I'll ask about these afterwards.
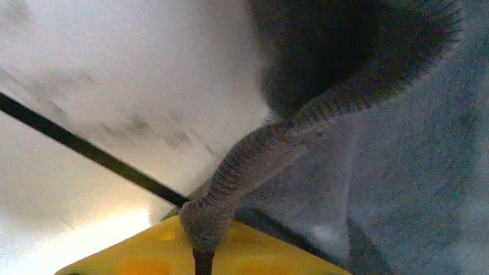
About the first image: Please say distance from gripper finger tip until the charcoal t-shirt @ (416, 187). 8.1 centimeters
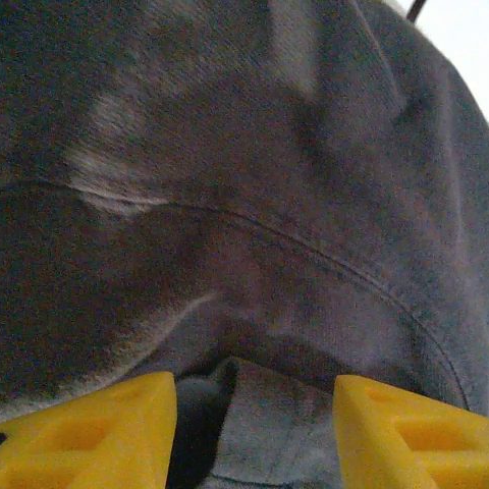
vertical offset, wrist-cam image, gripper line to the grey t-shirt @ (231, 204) 3.8 centimeters up
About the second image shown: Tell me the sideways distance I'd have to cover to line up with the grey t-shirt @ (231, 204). 0.6 centimeters left
